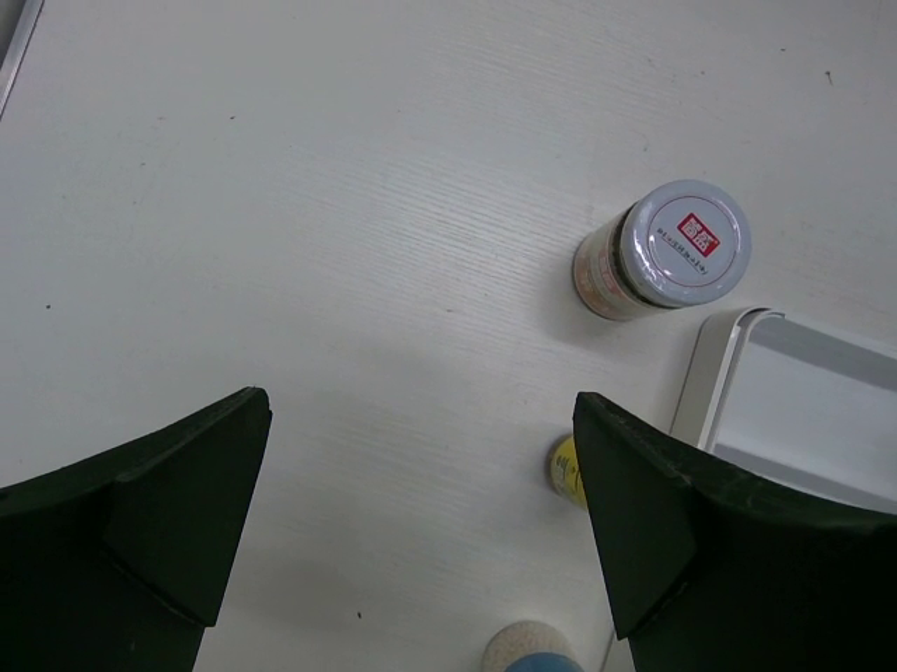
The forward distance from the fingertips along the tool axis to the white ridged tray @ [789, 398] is 0.11 meters.
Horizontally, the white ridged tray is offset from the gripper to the right.
